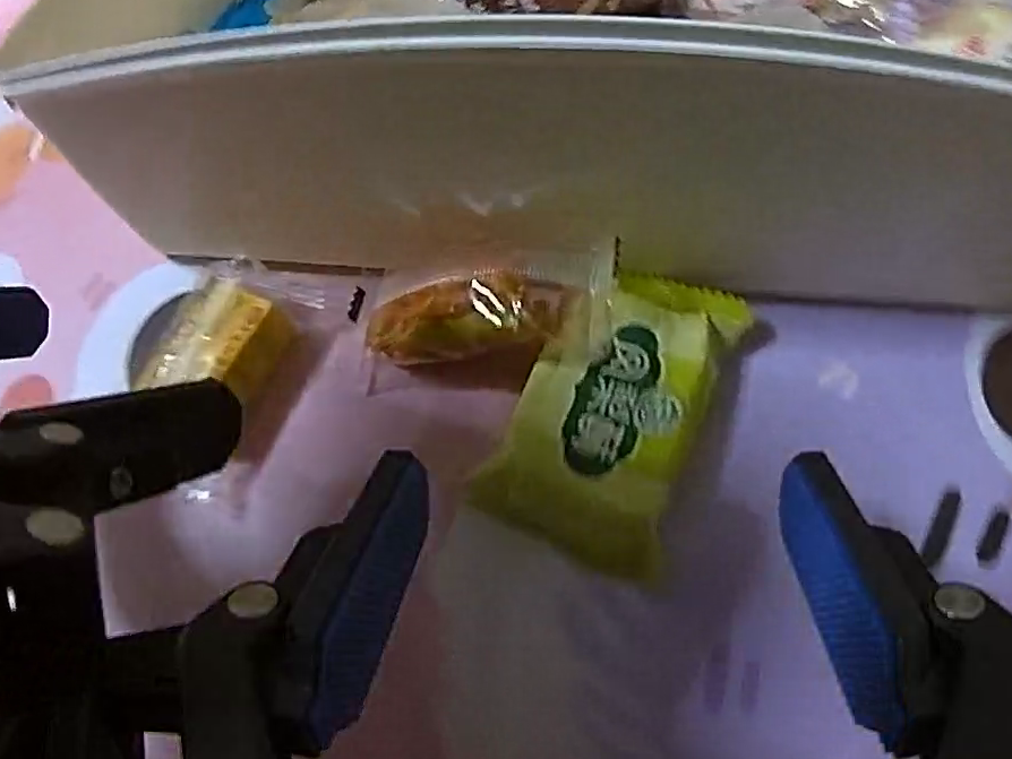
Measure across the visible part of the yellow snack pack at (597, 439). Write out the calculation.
Physical size ≈ 6.7 cm
Endpoints: (558, 547), (657, 278)
Size in pixels = √((657 - 558)² + (547 - 278)²) = 287 px
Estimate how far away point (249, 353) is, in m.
0.161
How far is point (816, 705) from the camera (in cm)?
12.4
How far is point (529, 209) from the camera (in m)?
0.154
